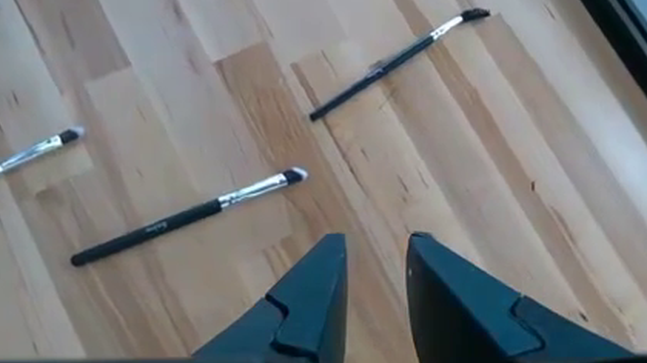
How far apart are the fingertips and the dark handle near (208, 209)? Measure in cm. Round it. Leave out the unit.
=> 20
How far are the gripper fingertips from the makeup brush near (290, 176)? Measure in cm. Round it. Leave out the unit.
=> 20
How much approach distance remains between the fingertips and the thin brush near (43, 148)? Measure in cm. Round it. Leave out the unit.
=> 17
Relative to my fingertips, how far to the side is the thin brush near (43, 148)? Measure in cm. Round it.
=> 18 left
